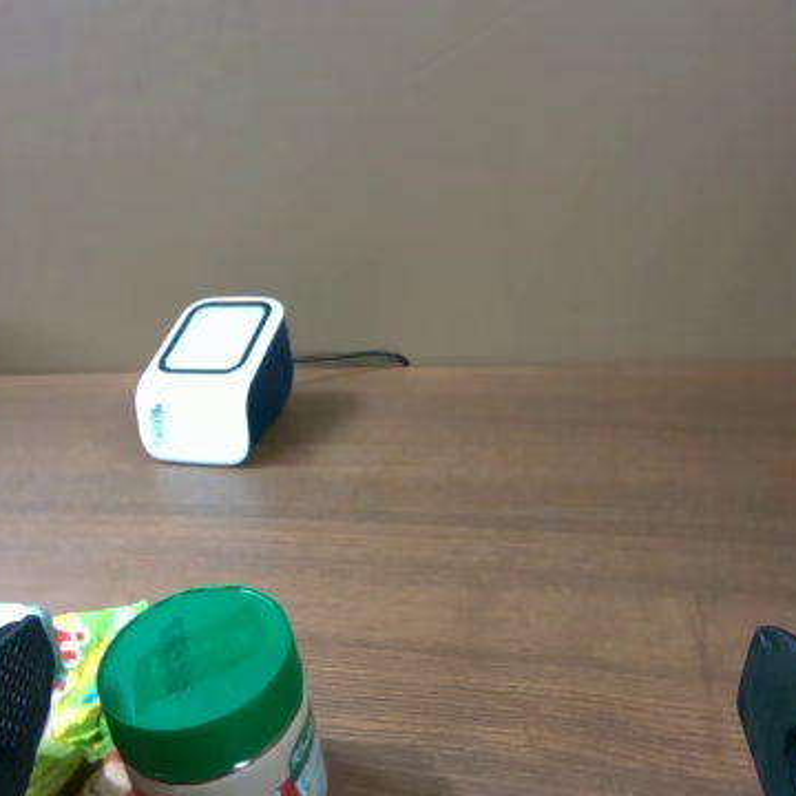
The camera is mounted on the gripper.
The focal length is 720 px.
Estimate the left/right move needed to align the gripper with the jar. No need to be exact.
=> left 59 millimetres
what's the forward distance to the jar from the fingertips along the gripper's pointing direction
No need to be exact.
=> approx. 89 millimetres
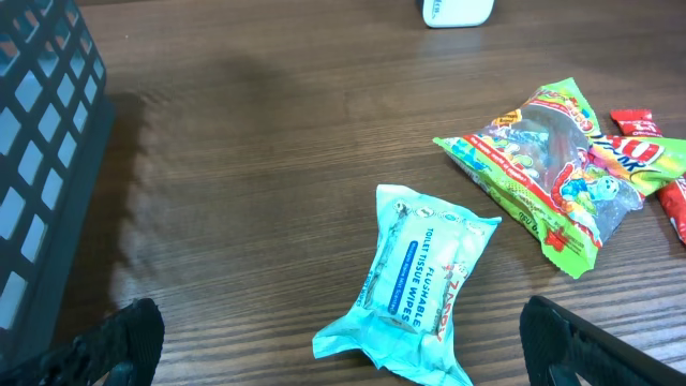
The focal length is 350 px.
Estimate the left/right move needed to align the gripper with the red packet at (635,119). No need to be exact.
=> right 270 millimetres
what's the forward distance to the teal plastic wipes packet at (397,323) from the fingertips along the gripper's pointing direction
No need to be exact.
=> approx. 55 millimetres
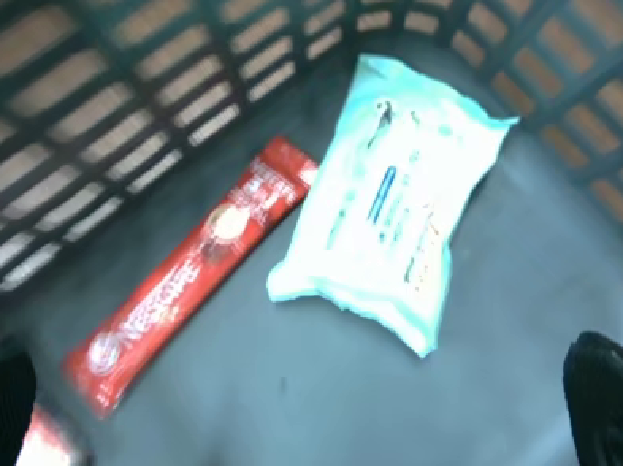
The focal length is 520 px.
Estimate the left/right move needed to align the gripper with the red packet at (113,355). No need to be exact.
=> left 92 millimetres
what's the forward distance to the red packet at (113,355) from the fingertips along the gripper's pointing direction
No need to be exact.
=> approx. 116 millimetres
